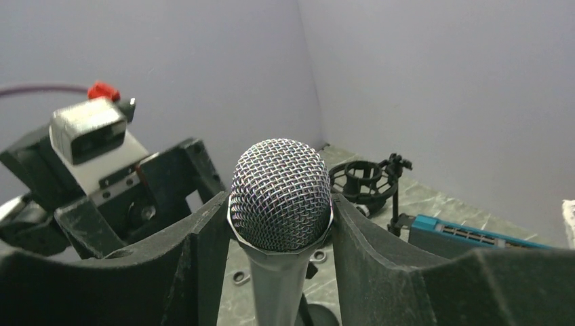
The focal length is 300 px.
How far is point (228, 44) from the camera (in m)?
0.761
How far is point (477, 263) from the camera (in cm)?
3.6
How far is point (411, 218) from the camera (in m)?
0.404
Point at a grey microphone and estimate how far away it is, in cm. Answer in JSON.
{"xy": [280, 212], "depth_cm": 11.3}
